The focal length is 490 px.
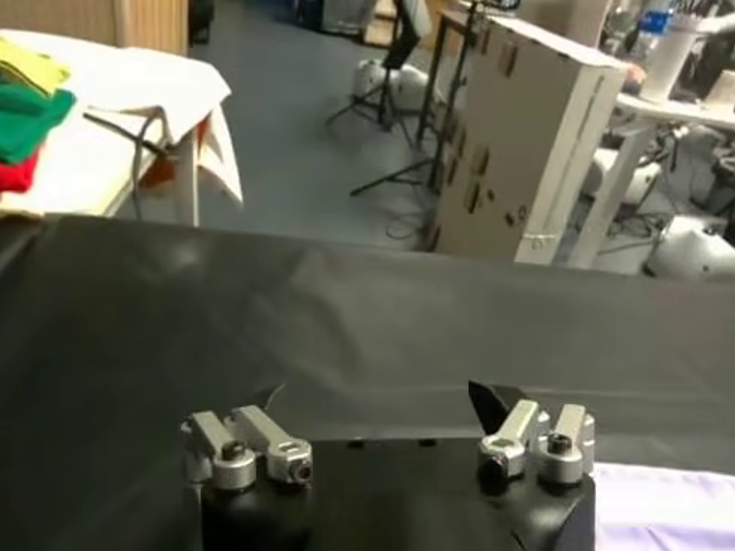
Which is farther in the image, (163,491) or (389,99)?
(389,99)

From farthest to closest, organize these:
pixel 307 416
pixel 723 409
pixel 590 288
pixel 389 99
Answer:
pixel 389 99 > pixel 590 288 > pixel 723 409 > pixel 307 416

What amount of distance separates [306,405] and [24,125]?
0.411 meters

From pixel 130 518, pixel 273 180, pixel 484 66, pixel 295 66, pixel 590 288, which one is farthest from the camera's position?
pixel 295 66

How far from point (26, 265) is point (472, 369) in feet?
1.093

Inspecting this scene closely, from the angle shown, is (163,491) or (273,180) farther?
(273,180)

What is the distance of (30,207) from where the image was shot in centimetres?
40.2

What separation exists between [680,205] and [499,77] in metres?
2.105

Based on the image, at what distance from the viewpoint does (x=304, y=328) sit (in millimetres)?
351

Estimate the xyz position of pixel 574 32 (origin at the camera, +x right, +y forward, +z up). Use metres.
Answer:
(0.918, 2.185, 1.081)

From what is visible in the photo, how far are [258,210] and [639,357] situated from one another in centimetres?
186.4

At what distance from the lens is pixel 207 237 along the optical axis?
42.1 centimetres

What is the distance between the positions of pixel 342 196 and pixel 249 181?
17.21 inches

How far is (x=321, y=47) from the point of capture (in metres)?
4.880

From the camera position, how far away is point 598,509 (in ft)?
0.883

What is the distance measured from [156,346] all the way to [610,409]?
0.305 meters

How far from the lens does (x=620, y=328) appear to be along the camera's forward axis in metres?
0.411

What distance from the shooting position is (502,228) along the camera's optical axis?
1394 mm

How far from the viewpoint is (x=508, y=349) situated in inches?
14.46

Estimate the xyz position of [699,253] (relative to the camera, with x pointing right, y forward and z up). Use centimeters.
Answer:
(129.7, 192.1, 8.5)

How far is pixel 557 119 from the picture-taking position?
1128 millimetres

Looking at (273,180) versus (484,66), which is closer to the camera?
(484,66)

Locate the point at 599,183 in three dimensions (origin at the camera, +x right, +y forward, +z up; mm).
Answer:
(1262, 2683, 501)
